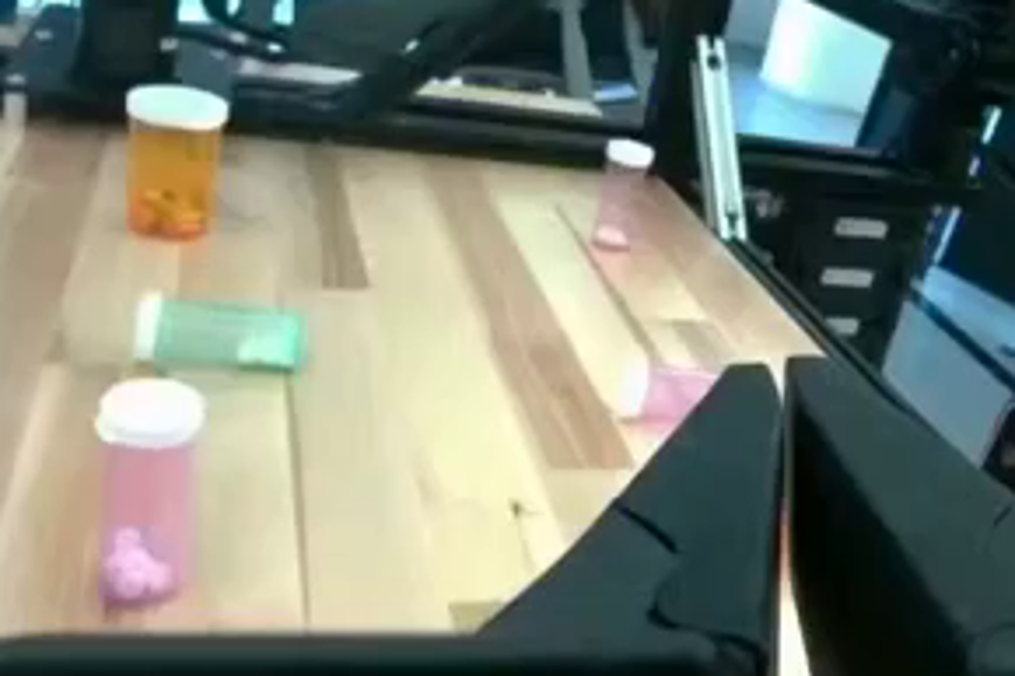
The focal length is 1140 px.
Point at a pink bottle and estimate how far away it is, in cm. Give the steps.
Position in the image: (148, 411)
Opposite edges: (150, 380), (150, 600)
Span in pixels = 600 - 380 = 220 px
True span: about 6.5 cm
Distance = focal length * true span / span in pixels = 1140 * 6.5 / 220 = 33.7 cm
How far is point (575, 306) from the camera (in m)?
0.592
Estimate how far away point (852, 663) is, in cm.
8.0
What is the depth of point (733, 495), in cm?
7.5
